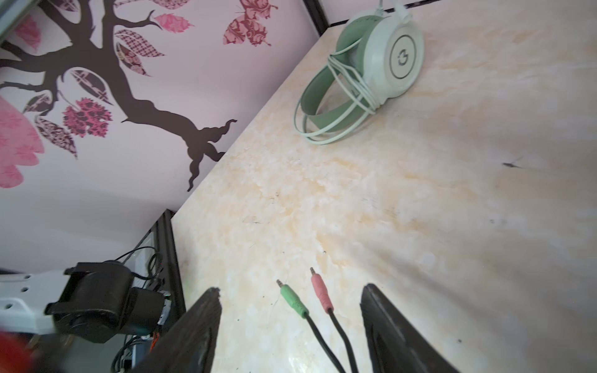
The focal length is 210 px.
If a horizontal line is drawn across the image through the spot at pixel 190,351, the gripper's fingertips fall above it.
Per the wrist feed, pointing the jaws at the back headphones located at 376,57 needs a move up.
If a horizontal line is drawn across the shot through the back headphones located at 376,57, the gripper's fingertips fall below it.
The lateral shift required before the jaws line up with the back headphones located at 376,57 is 120 mm right.
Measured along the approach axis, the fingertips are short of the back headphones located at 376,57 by 253 mm.
